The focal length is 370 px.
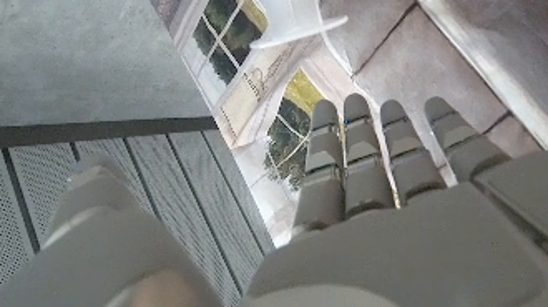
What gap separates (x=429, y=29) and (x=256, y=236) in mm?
1422

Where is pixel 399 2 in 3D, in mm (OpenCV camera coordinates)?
(182, -201, 502)

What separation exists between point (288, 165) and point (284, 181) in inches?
1.27

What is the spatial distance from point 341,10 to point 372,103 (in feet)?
0.48

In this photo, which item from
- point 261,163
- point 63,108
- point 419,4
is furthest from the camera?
point 63,108

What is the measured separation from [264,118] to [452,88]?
0.38 m

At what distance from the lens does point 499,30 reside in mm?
428

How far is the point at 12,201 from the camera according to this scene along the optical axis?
1.32m

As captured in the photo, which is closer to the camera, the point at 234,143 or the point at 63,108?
the point at 234,143

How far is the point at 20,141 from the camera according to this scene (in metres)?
1.45

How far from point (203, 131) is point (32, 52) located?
33.44 inches

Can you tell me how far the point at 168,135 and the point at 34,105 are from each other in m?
0.54

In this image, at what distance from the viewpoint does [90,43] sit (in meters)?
1.32

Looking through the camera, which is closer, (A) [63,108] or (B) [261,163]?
(B) [261,163]

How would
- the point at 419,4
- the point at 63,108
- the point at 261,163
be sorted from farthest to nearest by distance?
the point at 63,108
the point at 261,163
the point at 419,4

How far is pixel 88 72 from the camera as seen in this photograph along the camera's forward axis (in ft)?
4.65

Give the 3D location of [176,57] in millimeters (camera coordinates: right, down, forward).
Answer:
(-389, -373, 1601)

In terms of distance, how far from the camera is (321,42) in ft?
1.97

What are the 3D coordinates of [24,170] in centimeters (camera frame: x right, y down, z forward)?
(-81.5, 4.3, 139.3)

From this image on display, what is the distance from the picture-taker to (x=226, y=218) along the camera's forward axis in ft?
5.73

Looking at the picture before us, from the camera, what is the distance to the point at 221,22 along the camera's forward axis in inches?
33.85

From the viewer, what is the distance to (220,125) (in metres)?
0.89
